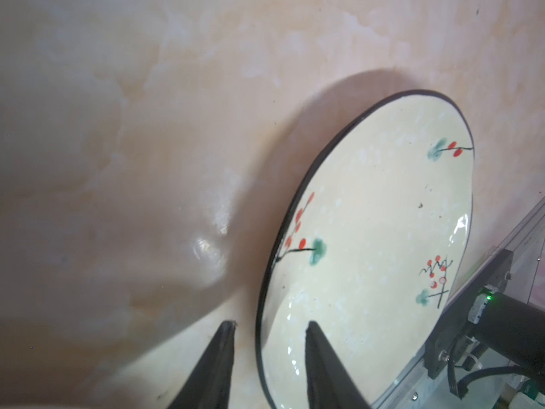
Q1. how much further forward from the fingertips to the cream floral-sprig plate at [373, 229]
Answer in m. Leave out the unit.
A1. 0.061

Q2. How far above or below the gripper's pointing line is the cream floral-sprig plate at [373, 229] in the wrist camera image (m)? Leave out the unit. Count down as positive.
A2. -0.008

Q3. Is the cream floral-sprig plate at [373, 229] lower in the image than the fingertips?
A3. no

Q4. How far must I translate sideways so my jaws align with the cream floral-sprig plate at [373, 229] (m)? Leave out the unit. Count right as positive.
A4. 0.067

